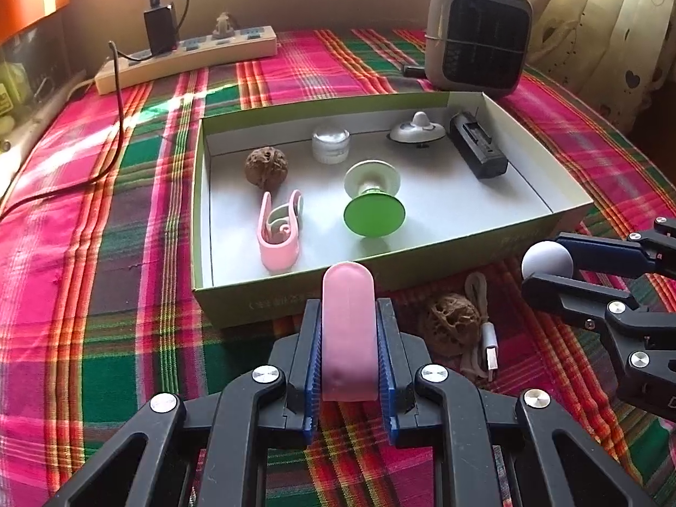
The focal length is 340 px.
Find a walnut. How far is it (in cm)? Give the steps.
Position in the image: (266, 166)
Edges: (245, 161), (286, 174)
Span in the image = √((286 - 245)² + (174 - 161)²) = 43 px
Real span ≈ 2.7 cm
Distance from the camera = focal length × real span / span in the image = 340 × 2.7 / 43 = 21.3 cm
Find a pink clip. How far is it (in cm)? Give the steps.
Position in the image: (278, 228)
Edges: (257, 228), (299, 231)
Span in the image = √((299 - 257)² + (231 - 228)²) = 42 px
Real span ≈ 2.3 cm
Distance from the camera = focal length × real span / span in the image = 340 × 2.3 / 42 = 18.6 cm
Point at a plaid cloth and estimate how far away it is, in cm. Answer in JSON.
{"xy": [84, 319], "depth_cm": 14.3}
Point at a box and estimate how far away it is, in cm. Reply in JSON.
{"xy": [463, 223], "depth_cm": 20.7}
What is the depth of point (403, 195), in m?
0.220
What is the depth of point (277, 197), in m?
0.212
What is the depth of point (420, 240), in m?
0.195
